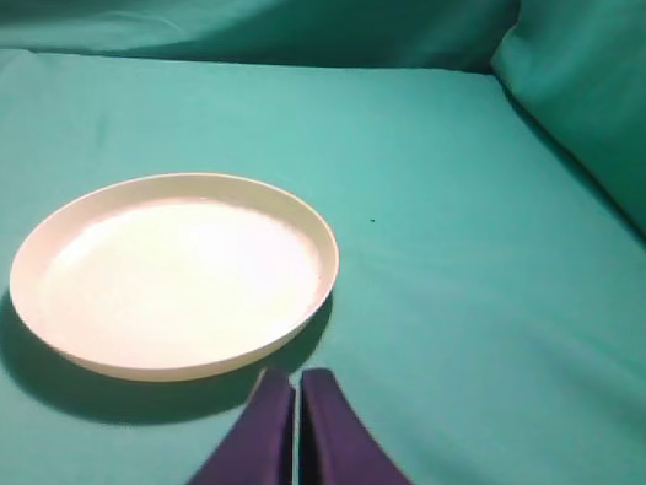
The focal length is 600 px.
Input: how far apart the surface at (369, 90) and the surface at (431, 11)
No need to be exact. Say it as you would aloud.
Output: One hundred sixteen millimetres.
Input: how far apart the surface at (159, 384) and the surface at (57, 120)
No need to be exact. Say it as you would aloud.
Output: Three hundred twenty-nine millimetres.
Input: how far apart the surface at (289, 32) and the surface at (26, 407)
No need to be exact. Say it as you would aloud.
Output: Four hundred eighty-nine millimetres.
